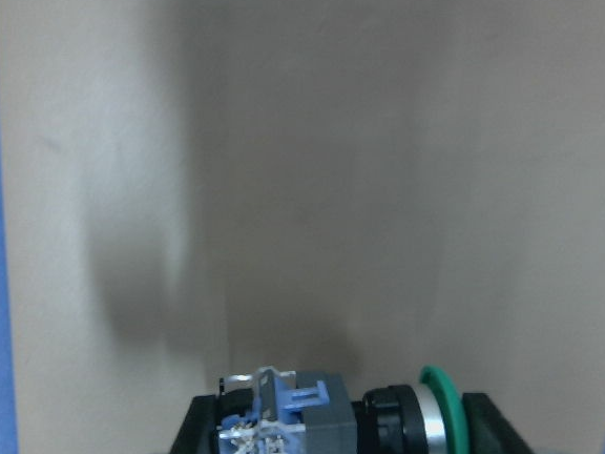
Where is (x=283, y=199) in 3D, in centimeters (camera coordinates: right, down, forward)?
(-0.6, -0.9, 15.6)

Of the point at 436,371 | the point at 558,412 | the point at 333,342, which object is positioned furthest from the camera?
the point at 558,412

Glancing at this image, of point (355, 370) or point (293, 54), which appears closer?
point (293, 54)

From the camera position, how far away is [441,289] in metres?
0.172

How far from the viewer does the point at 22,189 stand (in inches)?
5.68

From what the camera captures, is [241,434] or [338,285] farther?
[338,285]

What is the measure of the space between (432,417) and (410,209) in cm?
6.5

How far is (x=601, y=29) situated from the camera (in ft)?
0.507

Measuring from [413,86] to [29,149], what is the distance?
116 mm

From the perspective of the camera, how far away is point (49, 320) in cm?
15.6

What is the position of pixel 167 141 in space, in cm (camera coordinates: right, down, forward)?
(-4.0, -2.6, 14.6)

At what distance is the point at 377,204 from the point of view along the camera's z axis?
0.161 meters

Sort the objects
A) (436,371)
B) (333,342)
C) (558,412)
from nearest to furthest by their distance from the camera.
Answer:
1. (436,371)
2. (333,342)
3. (558,412)

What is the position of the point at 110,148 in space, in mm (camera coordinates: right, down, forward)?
(-57, -23, 145)

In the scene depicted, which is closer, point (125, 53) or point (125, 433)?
point (125, 53)

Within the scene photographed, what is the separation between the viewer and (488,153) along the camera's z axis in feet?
0.530

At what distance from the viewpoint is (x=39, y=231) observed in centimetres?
14.8

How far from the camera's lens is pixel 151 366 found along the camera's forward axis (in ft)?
0.540

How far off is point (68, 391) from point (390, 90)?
0.474 feet

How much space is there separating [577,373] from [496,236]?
70 millimetres

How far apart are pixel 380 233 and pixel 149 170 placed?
0.252 feet

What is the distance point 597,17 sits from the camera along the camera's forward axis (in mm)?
153
